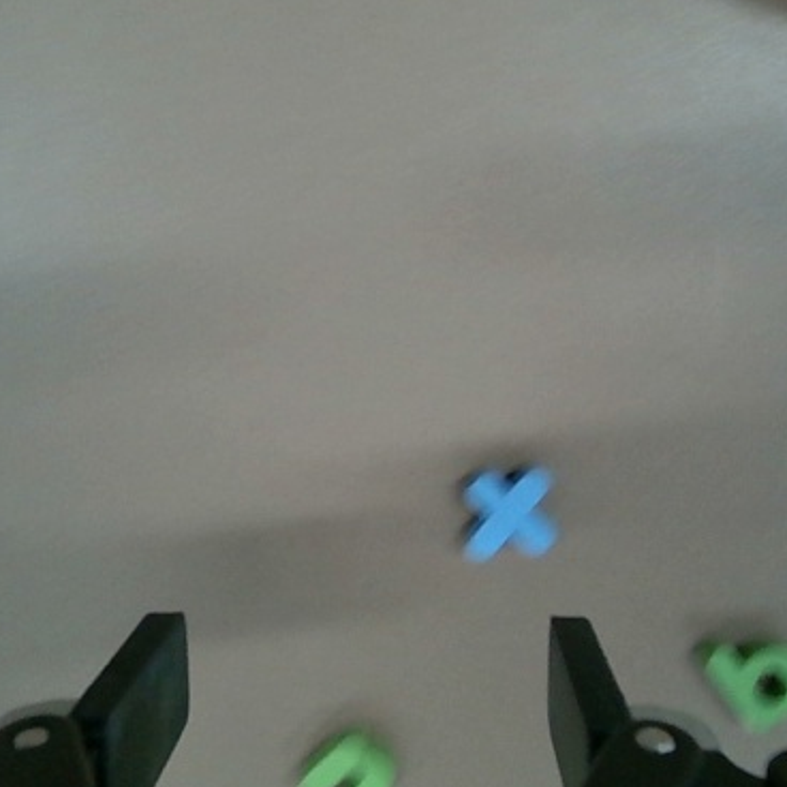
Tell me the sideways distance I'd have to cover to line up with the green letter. 1.1cm to the left
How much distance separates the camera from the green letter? Roughly 25.1cm
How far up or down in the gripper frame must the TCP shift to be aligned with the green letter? 6.9cm down
